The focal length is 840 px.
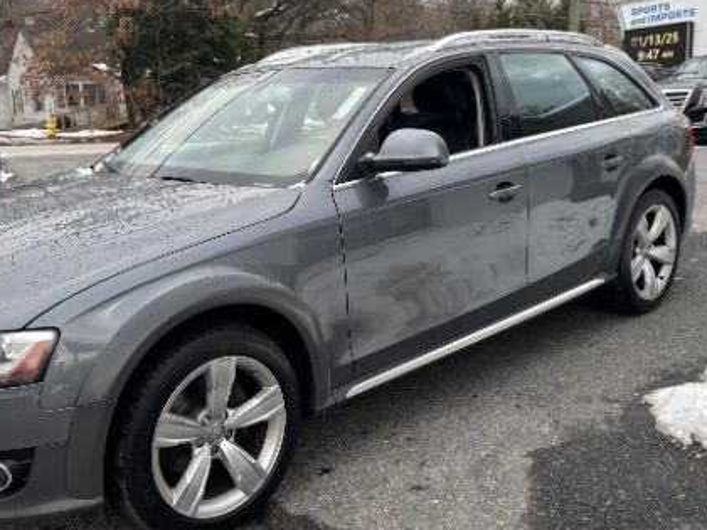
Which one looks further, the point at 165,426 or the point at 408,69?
the point at 408,69

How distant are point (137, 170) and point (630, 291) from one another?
9.35ft

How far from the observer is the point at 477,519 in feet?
9.69

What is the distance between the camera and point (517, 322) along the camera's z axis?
159 inches

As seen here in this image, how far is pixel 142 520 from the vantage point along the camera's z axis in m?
2.62

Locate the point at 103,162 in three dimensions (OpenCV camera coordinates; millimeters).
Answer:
(-1222, -503, 4044)

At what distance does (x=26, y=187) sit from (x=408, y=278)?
1801 millimetres

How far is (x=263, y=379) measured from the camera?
2.87 metres

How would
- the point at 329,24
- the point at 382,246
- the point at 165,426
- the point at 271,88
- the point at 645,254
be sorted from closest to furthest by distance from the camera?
1. the point at 165,426
2. the point at 382,246
3. the point at 271,88
4. the point at 645,254
5. the point at 329,24

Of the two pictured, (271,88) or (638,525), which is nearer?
(638,525)

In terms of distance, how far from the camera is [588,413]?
3818 mm

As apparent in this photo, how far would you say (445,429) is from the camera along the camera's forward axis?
3646 millimetres

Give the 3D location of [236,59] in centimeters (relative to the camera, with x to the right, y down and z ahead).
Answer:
(-380, -668, 2721)

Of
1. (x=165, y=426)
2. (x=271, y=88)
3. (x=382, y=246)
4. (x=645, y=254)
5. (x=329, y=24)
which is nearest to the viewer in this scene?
(x=165, y=426)

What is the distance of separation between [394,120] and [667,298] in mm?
2734

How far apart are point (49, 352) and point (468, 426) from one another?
1951 mm

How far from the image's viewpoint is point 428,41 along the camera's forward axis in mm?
4040

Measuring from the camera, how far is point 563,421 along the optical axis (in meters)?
3.73

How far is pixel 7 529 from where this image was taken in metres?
2.84

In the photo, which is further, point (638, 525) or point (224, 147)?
point (224, 147)

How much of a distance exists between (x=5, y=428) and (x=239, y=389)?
0.81 meters

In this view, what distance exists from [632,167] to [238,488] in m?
2.96

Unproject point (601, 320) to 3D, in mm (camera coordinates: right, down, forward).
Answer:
(1434, 322, 5050)
